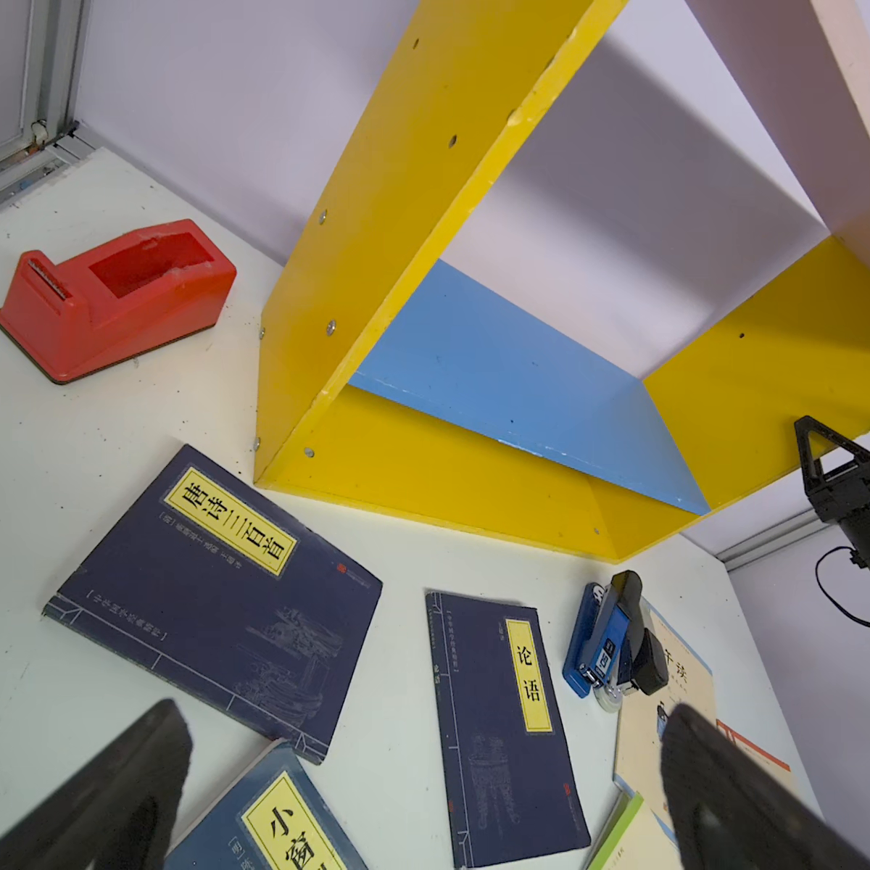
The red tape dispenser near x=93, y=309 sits 359 millimetres from the gripper's fingertips.
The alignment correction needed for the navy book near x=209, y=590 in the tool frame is 146 millimetres left and 147 millimetres down.
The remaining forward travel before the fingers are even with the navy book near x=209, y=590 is 194 millimetres.
